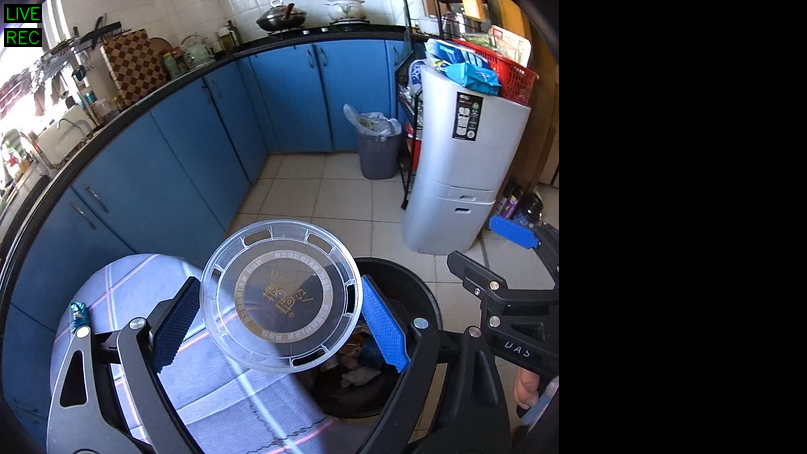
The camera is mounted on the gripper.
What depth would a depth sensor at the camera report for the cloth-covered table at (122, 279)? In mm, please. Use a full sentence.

The range from the camera to the cloth-covered table at (122, 279) is 287 mm.

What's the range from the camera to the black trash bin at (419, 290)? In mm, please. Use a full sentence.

The black trash bin at (419, 290) appears at a camera distance of 241 mm.

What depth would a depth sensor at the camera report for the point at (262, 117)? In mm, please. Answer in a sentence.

The distance between the camera and the point at (262, 117) comes out to 1261 mm.

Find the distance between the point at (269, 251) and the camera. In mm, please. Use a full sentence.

The point at (269, 251) lies at roughly 132 mm from the camera.

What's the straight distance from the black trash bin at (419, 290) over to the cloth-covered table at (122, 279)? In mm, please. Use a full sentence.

The straight-line distance between the black trash bin at (419, 290) and the cloth-covered table at (122, 279) is 460 mm.

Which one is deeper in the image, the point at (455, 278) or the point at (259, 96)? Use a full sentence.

For the point at (259, 96) versus the point at (455, 278), the deeper object is the point at (259, 96).

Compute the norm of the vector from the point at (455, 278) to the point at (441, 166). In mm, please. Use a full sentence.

The straight-line distance between the point at (455, 278) and the point at (441, 166) is 504 mm.

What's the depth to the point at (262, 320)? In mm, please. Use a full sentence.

The estimated depth of the point at (262, 320) from the camera is 112 mm.

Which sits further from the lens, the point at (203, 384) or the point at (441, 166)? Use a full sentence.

As for the point at (441, 166) and the point at (203, 384), the farther away is the point at (441, 166).

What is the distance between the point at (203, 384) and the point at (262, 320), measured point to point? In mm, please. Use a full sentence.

In the real scene, the point at (203, 384) and the point at (262, 320) are separated by 141 mm, point to point.

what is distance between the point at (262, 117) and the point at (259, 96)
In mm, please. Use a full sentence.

As the crow flies, the point at (262, 117) to the point at (259, 96) is 148 mm.

